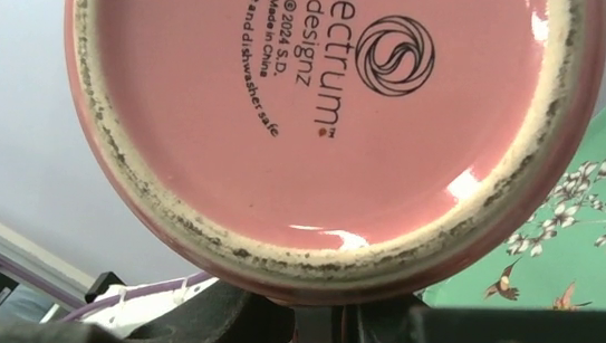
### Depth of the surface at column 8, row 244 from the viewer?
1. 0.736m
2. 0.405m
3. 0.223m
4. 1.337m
1.

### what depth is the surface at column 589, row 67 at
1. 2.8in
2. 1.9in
1.

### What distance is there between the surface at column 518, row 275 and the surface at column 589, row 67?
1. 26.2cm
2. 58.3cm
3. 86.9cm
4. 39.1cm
2.

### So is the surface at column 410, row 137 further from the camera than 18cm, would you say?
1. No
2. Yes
1.

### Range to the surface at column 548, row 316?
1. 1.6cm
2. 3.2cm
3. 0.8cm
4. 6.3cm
2.

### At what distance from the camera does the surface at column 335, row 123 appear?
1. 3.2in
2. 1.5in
1.

